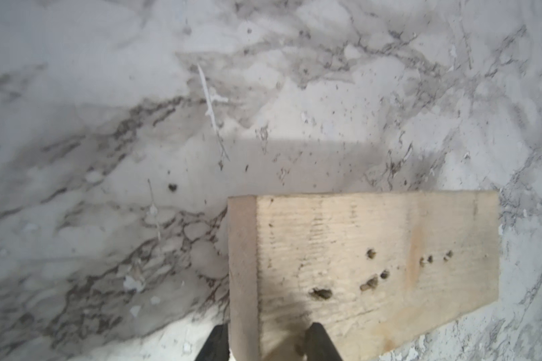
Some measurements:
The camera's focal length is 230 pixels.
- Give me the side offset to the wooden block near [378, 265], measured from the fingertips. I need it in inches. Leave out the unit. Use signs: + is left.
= -2.1
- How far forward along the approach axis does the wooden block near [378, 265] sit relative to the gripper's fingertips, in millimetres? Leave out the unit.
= 19
